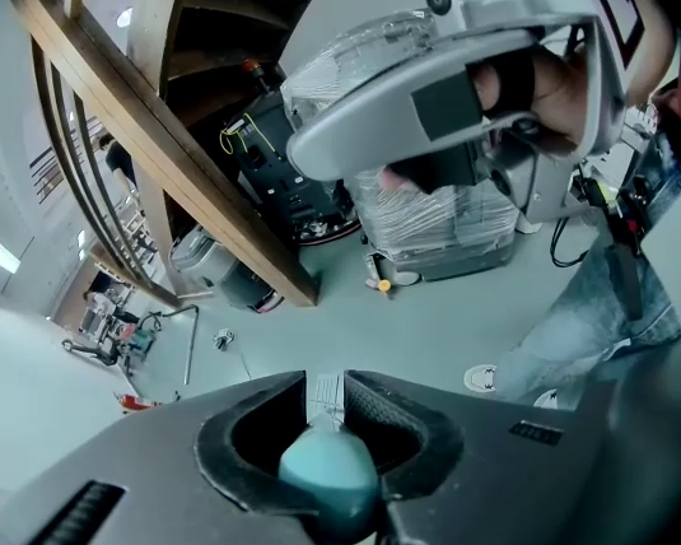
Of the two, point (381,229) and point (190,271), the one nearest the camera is point (381,229).
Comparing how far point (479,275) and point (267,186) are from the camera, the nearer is point (479,275).
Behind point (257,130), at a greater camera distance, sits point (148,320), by 120.4 cm.
